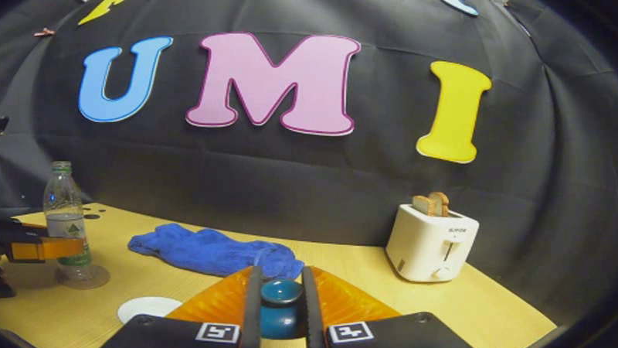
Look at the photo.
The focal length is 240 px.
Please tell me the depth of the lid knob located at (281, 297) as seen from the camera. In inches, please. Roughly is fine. 4 inches.
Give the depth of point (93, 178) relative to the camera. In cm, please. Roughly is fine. Roughly 53 centimetres from the viewpoint.
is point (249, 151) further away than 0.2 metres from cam yes
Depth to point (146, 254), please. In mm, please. About 352 millimetres.
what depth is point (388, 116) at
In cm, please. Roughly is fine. It's roughly 50 centimetres from the lens.
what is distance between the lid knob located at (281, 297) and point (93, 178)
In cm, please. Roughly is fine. roughly 83 centimetres
